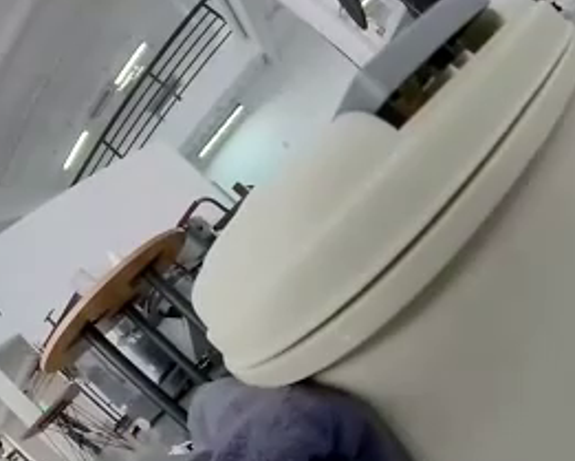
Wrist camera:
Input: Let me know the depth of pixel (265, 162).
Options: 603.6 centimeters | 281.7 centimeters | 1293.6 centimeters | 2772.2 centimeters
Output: 603.6 centimeters
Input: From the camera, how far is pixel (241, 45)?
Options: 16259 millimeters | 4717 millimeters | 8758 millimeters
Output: 4717 millimeters
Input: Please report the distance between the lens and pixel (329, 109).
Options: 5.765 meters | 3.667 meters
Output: 5.765 meters
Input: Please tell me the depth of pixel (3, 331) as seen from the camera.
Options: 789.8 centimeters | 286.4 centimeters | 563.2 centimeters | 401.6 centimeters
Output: 401.6 centimeters
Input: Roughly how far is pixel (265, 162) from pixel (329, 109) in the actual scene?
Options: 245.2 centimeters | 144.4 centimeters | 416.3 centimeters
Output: 144.4 centimeters
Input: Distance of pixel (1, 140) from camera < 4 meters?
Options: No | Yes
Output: No
